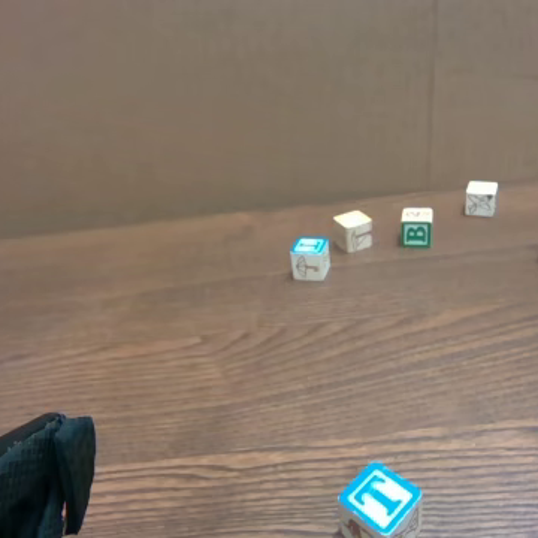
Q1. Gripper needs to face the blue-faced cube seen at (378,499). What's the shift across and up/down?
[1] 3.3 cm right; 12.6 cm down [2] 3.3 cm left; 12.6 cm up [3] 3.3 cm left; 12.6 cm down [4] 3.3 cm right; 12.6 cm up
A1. 1

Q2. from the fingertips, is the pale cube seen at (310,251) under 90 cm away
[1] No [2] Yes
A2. 2

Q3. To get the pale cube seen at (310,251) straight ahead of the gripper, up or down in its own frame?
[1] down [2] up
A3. 1

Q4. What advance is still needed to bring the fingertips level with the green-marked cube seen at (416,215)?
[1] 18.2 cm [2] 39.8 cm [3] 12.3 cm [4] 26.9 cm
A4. 2

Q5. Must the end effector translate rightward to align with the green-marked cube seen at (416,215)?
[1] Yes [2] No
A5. 1

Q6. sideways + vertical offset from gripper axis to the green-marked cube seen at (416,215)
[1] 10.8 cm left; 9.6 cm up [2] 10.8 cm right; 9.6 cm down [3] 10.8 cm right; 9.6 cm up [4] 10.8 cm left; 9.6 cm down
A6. 2

